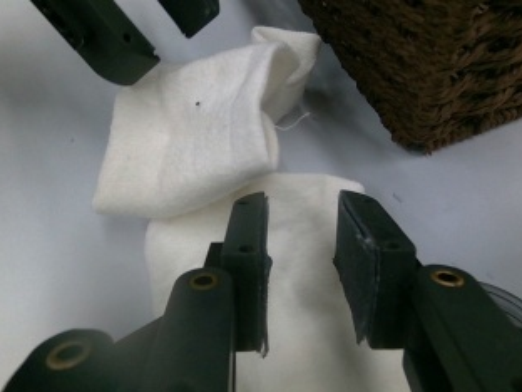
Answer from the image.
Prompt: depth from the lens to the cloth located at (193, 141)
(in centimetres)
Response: 12.0 centimetres

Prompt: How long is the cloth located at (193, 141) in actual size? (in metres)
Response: 0.084 metres

